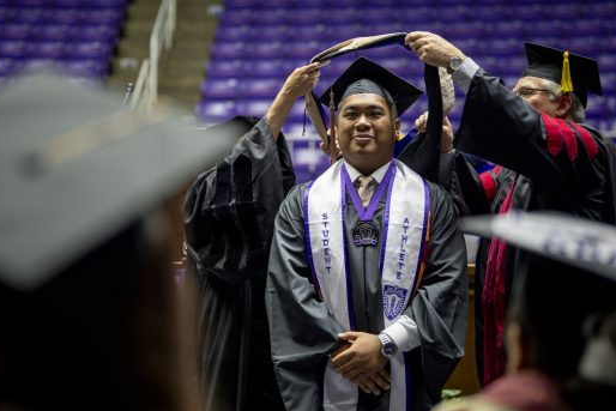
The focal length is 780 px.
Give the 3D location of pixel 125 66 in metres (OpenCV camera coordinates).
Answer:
(-2.42, -1.84, 10.22)

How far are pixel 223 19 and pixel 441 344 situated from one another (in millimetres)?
9042

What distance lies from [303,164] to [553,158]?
4534 millimetres

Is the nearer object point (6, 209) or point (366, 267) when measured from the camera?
point (6, 209)

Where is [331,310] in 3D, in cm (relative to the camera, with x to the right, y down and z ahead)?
(10, 44, 322)

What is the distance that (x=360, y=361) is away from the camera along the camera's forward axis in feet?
9.93

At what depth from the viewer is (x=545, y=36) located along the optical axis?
998 centimetres

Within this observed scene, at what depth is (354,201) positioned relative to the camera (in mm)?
3379

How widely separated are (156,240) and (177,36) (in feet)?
35.8

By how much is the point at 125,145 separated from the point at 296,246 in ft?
7.98

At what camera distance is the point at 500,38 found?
10136mm

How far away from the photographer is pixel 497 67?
30.7 ft

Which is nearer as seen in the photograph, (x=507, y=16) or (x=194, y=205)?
(x=194, y=205)

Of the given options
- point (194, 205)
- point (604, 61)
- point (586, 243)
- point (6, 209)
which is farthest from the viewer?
point (604, 61)

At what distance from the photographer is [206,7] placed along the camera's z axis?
39.1 feet

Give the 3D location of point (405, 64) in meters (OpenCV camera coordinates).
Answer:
(1.22, -1.77, 9.76)

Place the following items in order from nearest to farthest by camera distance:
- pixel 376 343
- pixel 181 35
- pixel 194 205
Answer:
1. pixel 376 343
2. pixel 194 205
3. pixel 181 35

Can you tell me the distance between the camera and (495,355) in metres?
3.31

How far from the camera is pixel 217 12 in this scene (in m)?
11.6

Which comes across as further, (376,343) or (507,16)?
(507,16)

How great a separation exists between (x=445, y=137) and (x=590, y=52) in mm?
6677

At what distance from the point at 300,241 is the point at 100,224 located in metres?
2.53

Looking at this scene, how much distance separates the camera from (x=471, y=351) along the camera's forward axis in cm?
445
